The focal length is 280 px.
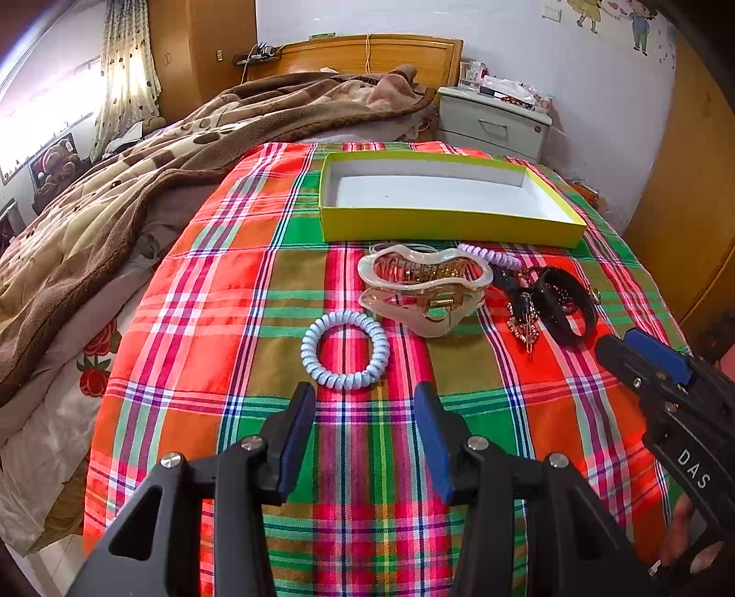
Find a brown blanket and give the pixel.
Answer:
[115,198]

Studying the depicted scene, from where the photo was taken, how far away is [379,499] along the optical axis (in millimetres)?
115

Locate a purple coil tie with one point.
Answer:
[489, 255]

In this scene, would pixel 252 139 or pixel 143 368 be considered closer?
pixel 143 368

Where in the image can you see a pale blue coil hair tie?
(345, 352)

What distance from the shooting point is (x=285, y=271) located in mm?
211

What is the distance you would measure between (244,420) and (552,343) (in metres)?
0.209

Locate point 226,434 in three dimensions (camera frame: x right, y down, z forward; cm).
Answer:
(-7.4, 6.4, 13.0)

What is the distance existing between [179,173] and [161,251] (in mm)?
134

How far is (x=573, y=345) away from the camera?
0.170m

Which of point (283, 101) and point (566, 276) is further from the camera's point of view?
point (283, 101)

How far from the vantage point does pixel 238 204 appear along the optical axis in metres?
0.285

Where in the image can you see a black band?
(570, 306)

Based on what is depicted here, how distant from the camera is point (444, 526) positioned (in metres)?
0.105

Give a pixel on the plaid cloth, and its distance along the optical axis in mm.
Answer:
(207,322), 180 mm

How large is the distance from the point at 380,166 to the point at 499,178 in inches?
6.60

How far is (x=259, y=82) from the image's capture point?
963 mm

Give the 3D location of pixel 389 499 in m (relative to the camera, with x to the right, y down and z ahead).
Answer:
(0.012, 0.088, 0.115)

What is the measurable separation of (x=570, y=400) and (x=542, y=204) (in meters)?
0.272

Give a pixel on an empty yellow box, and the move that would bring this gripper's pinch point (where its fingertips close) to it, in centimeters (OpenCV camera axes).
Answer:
[450, 225], offset (7.6, -11.3, 9.7)

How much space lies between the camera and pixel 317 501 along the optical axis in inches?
4.50

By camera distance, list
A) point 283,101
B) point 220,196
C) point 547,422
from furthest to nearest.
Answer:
1. point 283,101
2. point 220,196
3. point 547,422

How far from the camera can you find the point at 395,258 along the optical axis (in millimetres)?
178
